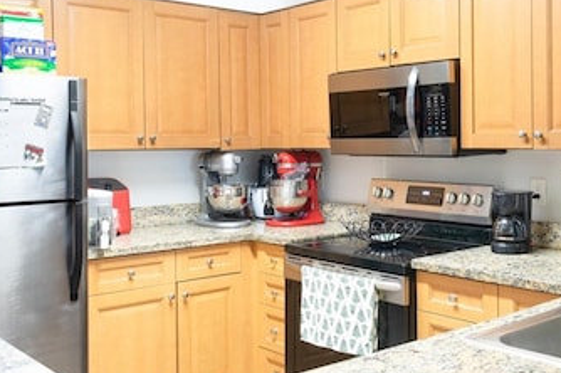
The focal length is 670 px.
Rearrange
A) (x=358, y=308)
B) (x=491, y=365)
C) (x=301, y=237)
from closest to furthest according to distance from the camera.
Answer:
(x=491, y=365) → (x=358, y=308) → (x=301, y=237)

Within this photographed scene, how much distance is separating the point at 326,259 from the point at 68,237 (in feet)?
3.53

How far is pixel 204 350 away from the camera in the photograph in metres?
3.34

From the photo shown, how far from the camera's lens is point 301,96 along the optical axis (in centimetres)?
360

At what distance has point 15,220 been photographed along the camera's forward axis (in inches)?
101

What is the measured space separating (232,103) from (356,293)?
1.46 metres

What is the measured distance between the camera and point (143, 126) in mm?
3397

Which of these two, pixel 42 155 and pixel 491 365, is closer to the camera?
pixel 491 365

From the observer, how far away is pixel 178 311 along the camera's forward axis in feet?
10.6

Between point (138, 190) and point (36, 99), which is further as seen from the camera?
point (138, 190)

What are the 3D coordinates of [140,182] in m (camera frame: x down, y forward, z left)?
(-0.02, 3.70, 0.76)

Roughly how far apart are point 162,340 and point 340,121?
134cm

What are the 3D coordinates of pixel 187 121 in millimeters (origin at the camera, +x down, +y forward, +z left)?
(-343, 3565, 491)

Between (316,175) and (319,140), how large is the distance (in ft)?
1.15

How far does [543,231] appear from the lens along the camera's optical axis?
9.50 feet

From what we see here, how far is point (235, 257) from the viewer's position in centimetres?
342

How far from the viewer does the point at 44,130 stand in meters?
2.62

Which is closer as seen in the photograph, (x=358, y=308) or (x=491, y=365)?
(x=491, y=365)

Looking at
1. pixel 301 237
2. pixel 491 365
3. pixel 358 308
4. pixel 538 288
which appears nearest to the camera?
pixel 491 365

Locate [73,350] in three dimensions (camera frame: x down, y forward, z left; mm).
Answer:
(652, 2753, 827)

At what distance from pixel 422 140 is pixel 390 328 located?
826 millimetres

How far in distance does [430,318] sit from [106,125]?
1770 millimetres

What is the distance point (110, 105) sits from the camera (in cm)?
328
